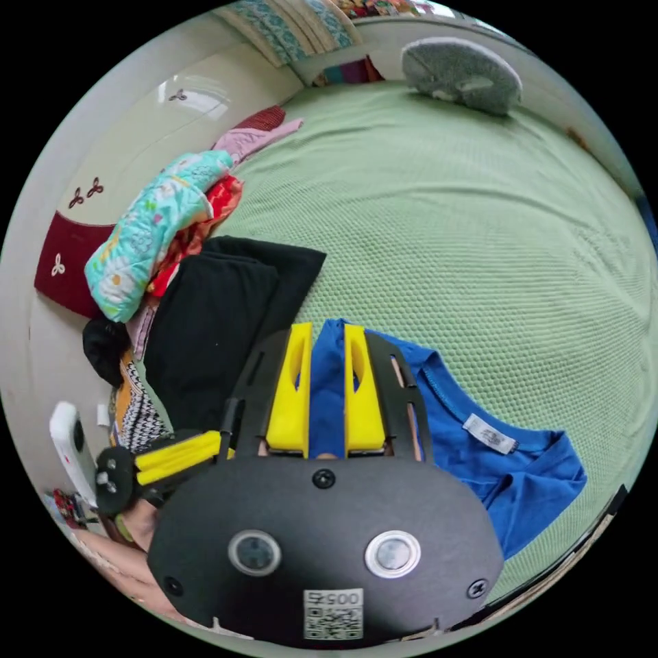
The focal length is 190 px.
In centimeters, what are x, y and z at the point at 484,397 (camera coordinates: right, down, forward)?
(15.4, 6.5, 14.8)

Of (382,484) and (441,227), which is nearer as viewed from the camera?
(382,484)

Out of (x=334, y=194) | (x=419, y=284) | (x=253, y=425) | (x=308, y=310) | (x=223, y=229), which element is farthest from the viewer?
(x=223, y=229)

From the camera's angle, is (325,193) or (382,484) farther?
(325,193)

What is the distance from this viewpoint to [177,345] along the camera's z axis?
0.255 metres

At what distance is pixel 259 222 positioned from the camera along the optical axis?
324 millimetres

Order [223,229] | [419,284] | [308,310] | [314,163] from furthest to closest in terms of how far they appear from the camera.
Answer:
[223,229] → [314,163] → [308,310] → [419,284]

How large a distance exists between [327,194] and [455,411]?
1.161ft

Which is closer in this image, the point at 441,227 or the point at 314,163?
the point at 441,227

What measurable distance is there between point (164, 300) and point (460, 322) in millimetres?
452

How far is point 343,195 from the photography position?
0.258 meters

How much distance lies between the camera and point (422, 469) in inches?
1.78

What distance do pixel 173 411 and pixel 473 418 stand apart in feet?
1.429

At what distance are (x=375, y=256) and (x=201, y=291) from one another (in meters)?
0.265

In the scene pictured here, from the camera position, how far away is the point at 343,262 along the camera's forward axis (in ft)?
0.758

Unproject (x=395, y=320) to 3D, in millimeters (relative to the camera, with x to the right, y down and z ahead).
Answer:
(67, -13, 195)

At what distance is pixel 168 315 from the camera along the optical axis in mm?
266

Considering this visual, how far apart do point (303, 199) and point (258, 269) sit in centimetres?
17.4

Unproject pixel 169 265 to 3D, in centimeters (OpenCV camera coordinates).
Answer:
(-41.6, -17.2, 36.9)

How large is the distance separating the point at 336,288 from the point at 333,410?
5.49 inches

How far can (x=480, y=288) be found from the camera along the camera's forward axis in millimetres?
168

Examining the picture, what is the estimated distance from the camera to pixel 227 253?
27.4cm

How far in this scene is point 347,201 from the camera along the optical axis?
251mm
